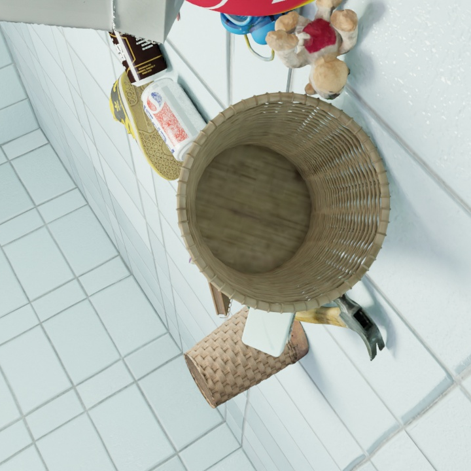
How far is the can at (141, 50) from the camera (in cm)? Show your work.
Edge pixels: (114, 5), (150, 81)
Real size: about 14.7 cm
Size in the image = sqrt((150 - 114)^2 + (81 - 5)^2) = 84 px
Focal length: about 600 px
Distance = focal length * real size / size in the image = 600 * 14.7 / 84 = 105.0 cm
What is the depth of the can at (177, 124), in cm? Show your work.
Edge pixels: (150, 83), (190, 146)
Real size: about 13.0 cm
Size in the image = sqrt((190 - 150)^2 + (146 - 83)^2) = 75 px
Distance = focal length * real size / size in the image = 600 * 13.0 / 75 = 104.0 cm
